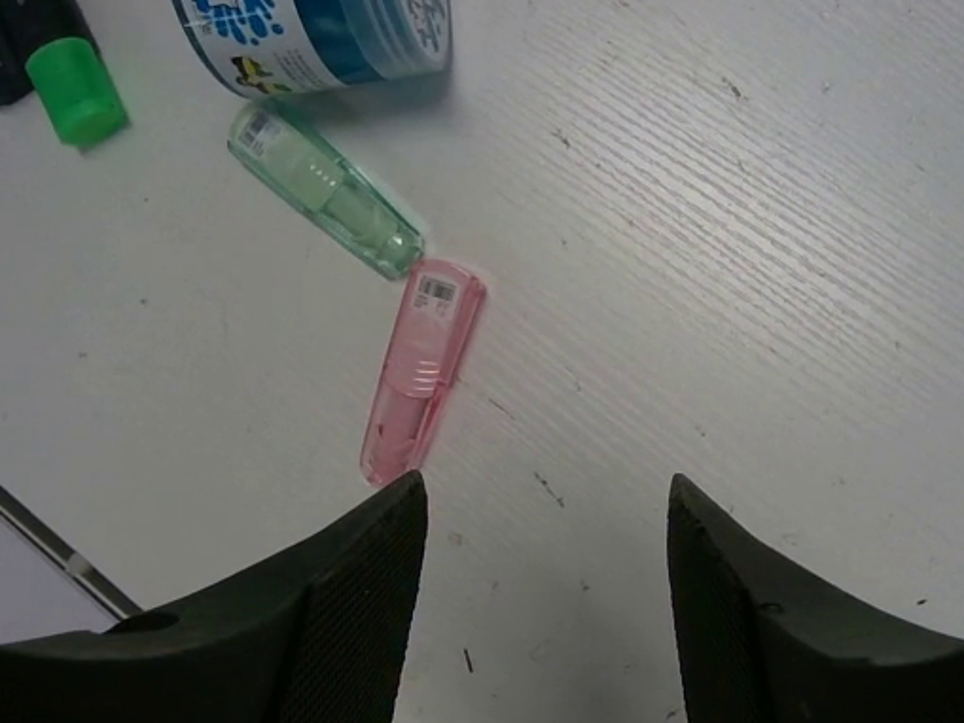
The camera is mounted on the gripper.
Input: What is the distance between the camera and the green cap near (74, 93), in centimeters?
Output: 27.7 cm.
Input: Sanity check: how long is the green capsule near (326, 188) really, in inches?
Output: 3.4 in.
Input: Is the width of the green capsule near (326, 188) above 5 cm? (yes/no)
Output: No.
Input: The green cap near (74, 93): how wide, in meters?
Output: 0.027 m.
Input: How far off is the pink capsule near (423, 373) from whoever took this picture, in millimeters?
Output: 262 mm.
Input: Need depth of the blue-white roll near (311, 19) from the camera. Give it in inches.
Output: 8.8 in.
